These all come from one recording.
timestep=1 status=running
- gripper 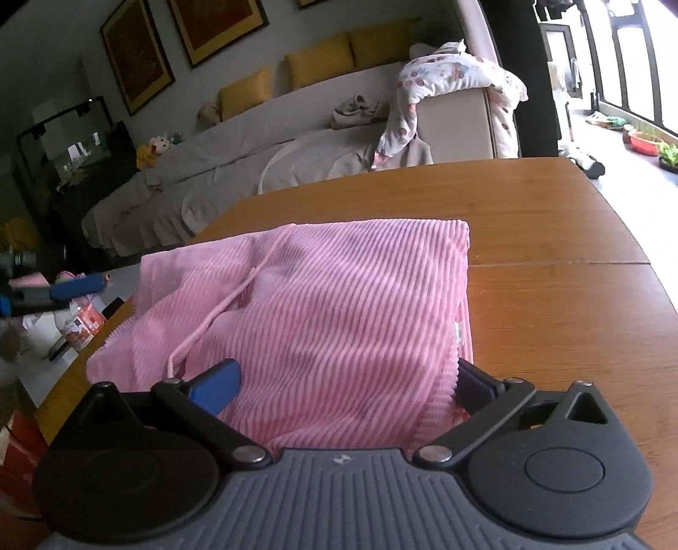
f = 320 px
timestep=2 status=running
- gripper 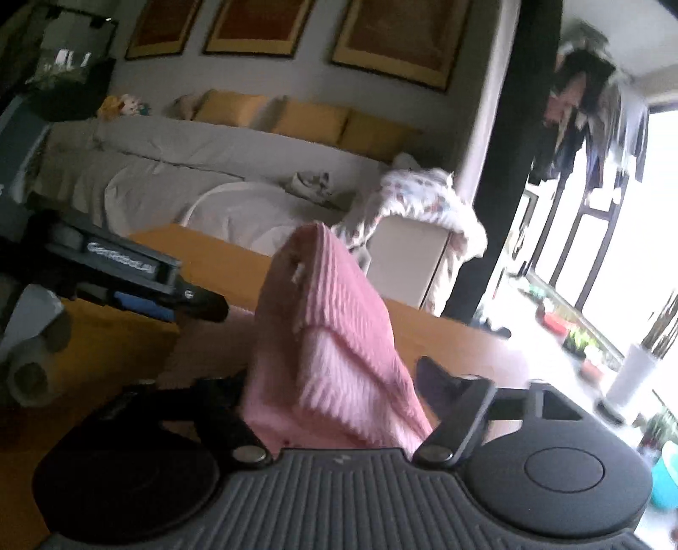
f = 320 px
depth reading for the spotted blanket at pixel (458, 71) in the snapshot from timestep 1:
67.9 cm
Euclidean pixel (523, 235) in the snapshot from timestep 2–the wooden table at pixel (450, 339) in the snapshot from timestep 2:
387.0 cm
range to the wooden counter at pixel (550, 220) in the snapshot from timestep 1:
23.8 cm
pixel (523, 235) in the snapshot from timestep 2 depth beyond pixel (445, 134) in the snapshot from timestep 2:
209.3 cm
